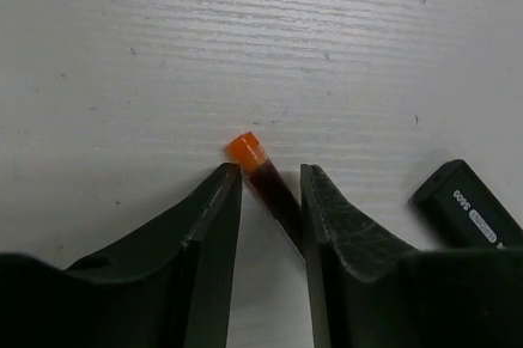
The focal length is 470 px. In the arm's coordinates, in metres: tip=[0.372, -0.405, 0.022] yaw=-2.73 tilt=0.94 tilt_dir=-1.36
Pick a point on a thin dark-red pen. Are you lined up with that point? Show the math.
Thin dark-red pen: pixel (274, 202)
Spot straight below the gripper: (266, 171)
Error right in the picture ≈ 0.002 m
Error up in the picture ≈ -0.011 m
Picture right, in the arm's axes = (cos(yaw), sin(yaw)) = (cos(-2.73), sin(-2.73)) = (-0.916, -0.400)
Picture up, in the arm's axes = (-sin(yaw), cos(yaw)) = (0.400, -0.916)
Move = error right × picture right + error up × picture up = 0.002 × (-0.916, -0.400) + (-0.011) × (0.400, -0.916) = (-0.006, 0.009) m
Target = tip + move = (0.372, -0.405) + (-0.006, 0.009) = (0.366, -0.396) m
Distance to move = √((-0.006)² + 0.009²) = 0.011 m
Lined up (within 0.02 m)? 0.011 < 0.02, so yes
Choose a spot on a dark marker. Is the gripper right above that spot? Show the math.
Dark marker: pixel (474, 208)
Spot straight below the gripper: (266, 171)
Error right in the picture ≈ 0.070 m
Error up in the picture ≈ -0.014 m
Picture right, in the arm's axes = (cos(yaw), sin(yaw)) = (cos(-2.73), sin(-2.73)) = (-0.916, -0.400)
Picture up, in the arm's axes = (-sin(yaw), cos(yaw)) = (0.400, -0.916)
Move = error right × picture right + error up × picture up = 0.070 × (-0.916, -0.400) + (-0.014) × (0.400, -0.916) = (-0.070, -0.015) m
Target = tip + move = (0.372, -0.405) + (-0.070, -0.015) = (0.302, -0.420) m
Distance to move = √((-0.070)² + (-0.015)²) = 0.072 m
Lined up (within 0.02 m)? 0.072 ≥ 0.02, so no
